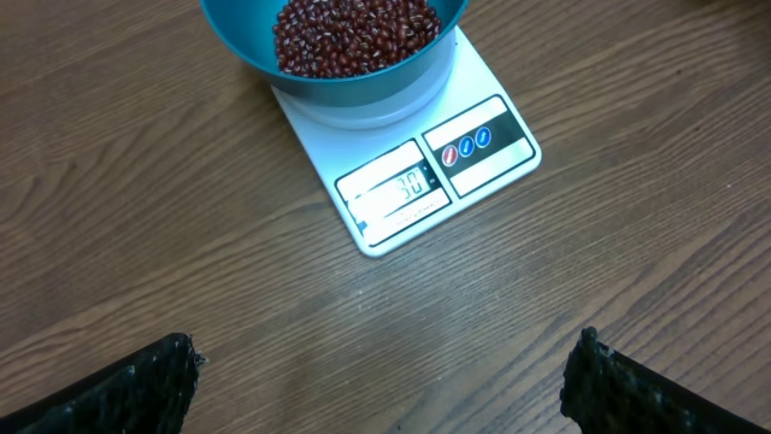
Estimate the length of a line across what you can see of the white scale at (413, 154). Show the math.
True size ≈ 15.0 cm
Edges: (320, 176), (496, 80)
Size in pixels = √((496 − 320)² + (176 − 80)²) = 200 px
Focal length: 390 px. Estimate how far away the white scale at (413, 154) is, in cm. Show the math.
Distance = focal length × true size ÷ size in pixels = 390 × 15.0 ÷ 200 = 29.2 cm
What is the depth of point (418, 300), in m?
0.280
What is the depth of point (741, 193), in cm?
28.9
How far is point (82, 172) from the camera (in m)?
0.315
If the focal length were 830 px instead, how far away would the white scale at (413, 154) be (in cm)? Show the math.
Distance = focal length × true size ÷ size in pixels = 830 × 15.0 ÷ 200 = 62.2 cm
